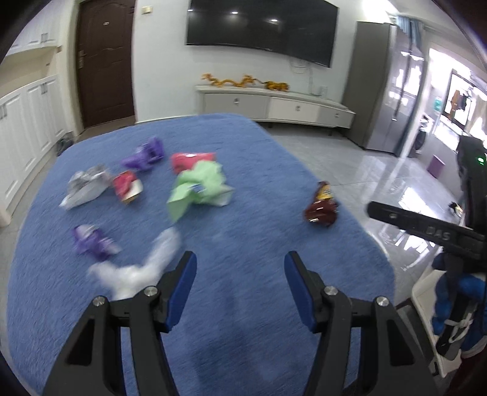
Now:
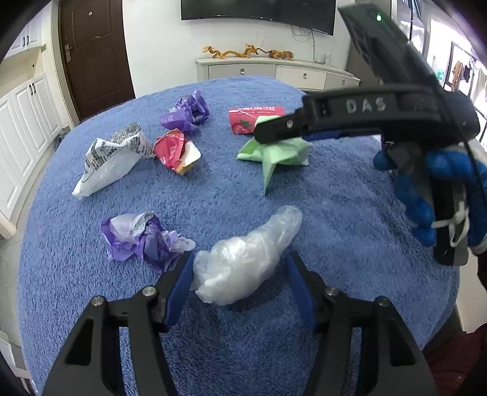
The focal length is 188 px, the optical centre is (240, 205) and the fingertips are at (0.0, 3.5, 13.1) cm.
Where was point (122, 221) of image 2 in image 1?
[83, 228]
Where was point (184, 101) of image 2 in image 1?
[143, 145]
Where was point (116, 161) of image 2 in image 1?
[89, 188]
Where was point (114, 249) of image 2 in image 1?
[79, 245]
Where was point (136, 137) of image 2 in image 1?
[103, 173]
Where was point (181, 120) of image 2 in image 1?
[138, 161]
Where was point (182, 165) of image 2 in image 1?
[126, 198]
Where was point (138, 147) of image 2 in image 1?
[105, 180]
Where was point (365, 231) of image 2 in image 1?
[244, 261]
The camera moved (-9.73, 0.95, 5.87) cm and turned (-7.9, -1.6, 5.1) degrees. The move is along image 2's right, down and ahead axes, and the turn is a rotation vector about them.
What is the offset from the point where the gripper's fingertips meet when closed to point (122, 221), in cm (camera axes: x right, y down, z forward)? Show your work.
Match in image 1: (83, 228)
Lens distortion: too large to triangulate
Estimated depth ≈ 11.2 cm
Right of the camera ≈ -8.3 cm
Down from the camera ≈ 1.1 cm
Offset = (right, down, depth) − fingertips = (-8.3, 1.1, 11.2) − (0.0, 3.5, 13.1) = (-8.3, -2.4, -1.9) cm
Between the fingers? no
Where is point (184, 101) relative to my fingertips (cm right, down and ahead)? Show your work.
Match in image 1: (143, 145)
Lens distortion: too large to triangulate
Estimated depth ≈ 22.0 cm
Right of the camera ≈ -7.8 cm
Down from the camera ≈ -14.2 cm
Offset = (right, down, depth) − fingertips = (-7.8, -14.2, 22.0) − (0.0, 3.5, 13.1) = (-7.8, -17.7, 8.9) cm
Between the fingers? no
